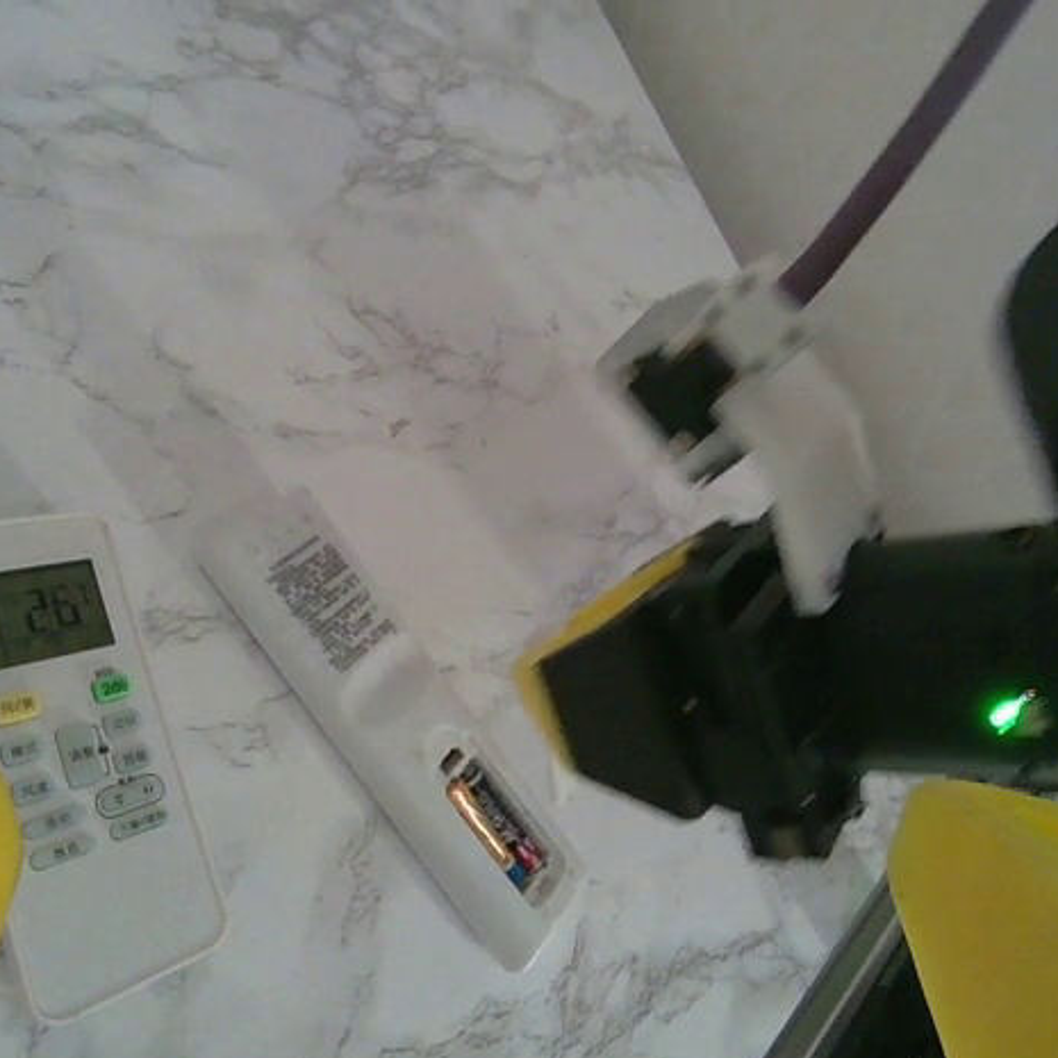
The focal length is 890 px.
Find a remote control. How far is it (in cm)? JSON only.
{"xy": [48, 683], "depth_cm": 24.0}
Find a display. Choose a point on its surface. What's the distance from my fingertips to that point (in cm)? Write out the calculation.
Where the fingertips would meet: at (456, 820), depth ≈ 9.5 cm
Display: at (44, 613), depth ≈ 24.6 cm
Forward = object depth - fingertip depth = 24.6 - 9.5 = 15.1 cm
Right of the fingertips ≈ -11.3 cm
Down from the fingertips ≈ -1.0 cm
Total distance = √(forward² + right² + down²) = √(15.1² + (-11.3)² + (-1.0)²) = 18.9 cm
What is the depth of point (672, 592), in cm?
21.3
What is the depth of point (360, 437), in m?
0.37
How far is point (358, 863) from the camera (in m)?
0.29
